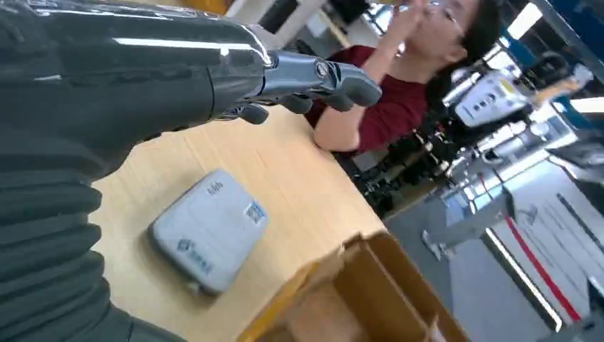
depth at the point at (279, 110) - 59 centimetres.
